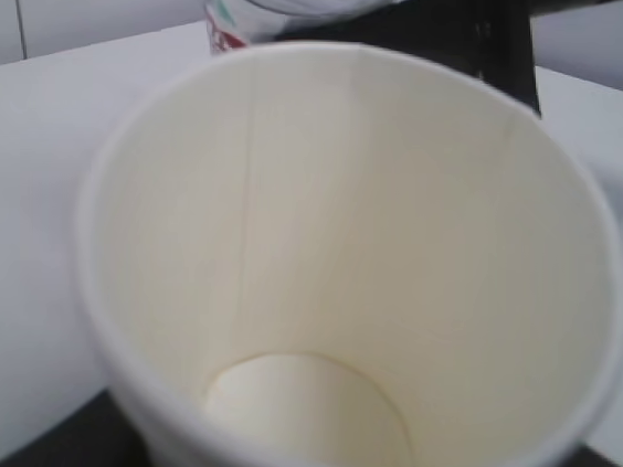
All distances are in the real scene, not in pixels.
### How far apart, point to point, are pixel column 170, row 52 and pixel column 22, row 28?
roughly 110 millimetres

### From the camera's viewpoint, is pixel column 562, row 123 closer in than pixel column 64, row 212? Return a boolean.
false

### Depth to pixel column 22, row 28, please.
roughly 393 millimetres

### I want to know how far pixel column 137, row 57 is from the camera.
roughly 425 millimetres

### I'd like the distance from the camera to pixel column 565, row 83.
roughly 548 millimetres

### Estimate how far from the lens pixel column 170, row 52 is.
roughly 449 millimetres

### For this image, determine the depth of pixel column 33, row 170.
roughly 268 millimetres

